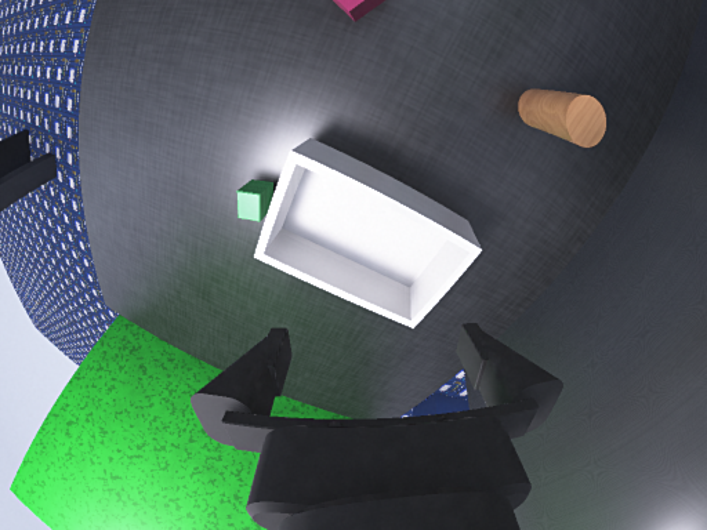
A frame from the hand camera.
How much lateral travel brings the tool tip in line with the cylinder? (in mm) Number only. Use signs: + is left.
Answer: -126
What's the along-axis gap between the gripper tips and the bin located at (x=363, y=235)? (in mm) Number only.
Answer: 169
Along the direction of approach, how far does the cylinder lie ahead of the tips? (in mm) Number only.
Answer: 40
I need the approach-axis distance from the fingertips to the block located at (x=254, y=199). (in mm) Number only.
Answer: 137
